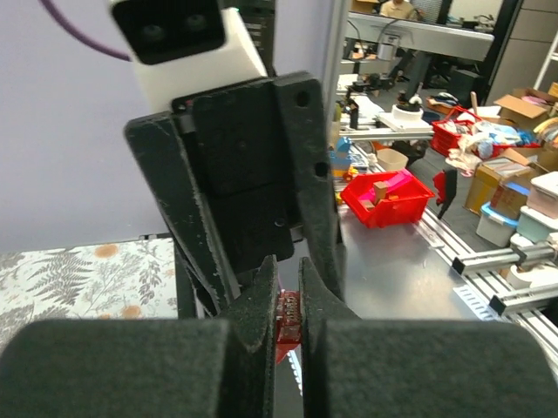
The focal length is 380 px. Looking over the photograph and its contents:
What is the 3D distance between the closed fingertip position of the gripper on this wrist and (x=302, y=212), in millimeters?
26

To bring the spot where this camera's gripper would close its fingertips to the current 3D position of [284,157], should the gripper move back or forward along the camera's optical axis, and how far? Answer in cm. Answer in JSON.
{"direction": "forward", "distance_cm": 2.8}

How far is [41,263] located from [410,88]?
4.020 feet

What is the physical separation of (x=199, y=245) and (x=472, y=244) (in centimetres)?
249.3

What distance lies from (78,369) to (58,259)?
2.534 ft

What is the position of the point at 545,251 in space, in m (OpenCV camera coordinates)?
(0.568, 0.090, 0.763)

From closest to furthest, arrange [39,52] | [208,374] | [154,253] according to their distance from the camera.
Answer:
[208,374] < [39,52] < [154,253]

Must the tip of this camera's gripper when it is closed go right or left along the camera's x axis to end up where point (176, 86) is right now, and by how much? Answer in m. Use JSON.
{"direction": "left", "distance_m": 0.050}

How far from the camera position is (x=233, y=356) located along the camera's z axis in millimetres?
42

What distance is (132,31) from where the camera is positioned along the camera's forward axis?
146 mm

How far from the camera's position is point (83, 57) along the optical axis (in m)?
0.636

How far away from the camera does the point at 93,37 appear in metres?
0.621

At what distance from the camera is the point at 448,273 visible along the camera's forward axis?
0.730m

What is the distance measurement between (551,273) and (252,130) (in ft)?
2.662

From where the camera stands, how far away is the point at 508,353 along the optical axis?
3.2cm

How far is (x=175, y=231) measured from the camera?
0.545 feet

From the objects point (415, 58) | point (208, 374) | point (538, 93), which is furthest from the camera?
point (538, 93)

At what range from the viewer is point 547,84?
3.617 m

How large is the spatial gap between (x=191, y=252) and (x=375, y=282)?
586 mm

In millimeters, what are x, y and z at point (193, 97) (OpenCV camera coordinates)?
(-38, -49, 167)

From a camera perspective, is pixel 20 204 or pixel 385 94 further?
pixel 385 94

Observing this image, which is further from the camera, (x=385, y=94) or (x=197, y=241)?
(x=385, y=94)

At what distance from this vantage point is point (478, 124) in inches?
134.01

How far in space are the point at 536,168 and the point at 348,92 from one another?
2.214 metres

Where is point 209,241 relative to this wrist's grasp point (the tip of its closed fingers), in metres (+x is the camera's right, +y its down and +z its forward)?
(-0.035, -0.006, 0.015)

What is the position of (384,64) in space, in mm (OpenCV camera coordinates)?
(264, -361, 921)

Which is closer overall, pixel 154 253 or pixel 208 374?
pixel 208 374
